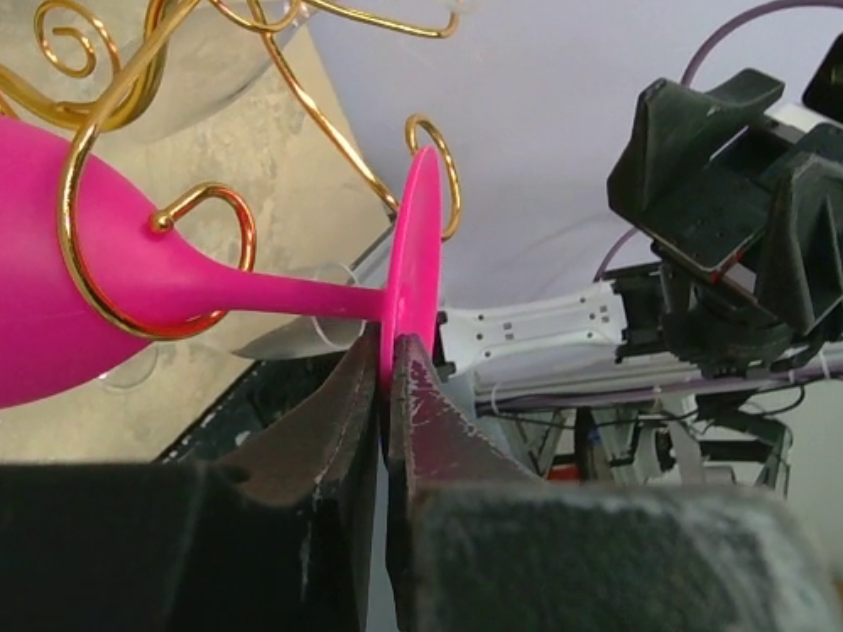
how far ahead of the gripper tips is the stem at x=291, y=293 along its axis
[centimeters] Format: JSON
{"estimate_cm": 1.4}
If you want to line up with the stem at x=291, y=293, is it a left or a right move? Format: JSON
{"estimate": "left"}
